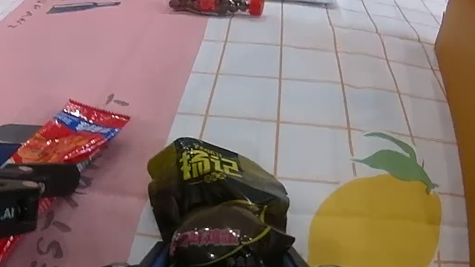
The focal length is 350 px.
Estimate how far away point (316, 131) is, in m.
0.225
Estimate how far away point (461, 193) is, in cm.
19.2
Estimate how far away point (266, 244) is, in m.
0.118
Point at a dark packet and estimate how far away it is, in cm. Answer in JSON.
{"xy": [220, 211], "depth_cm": 12.4}
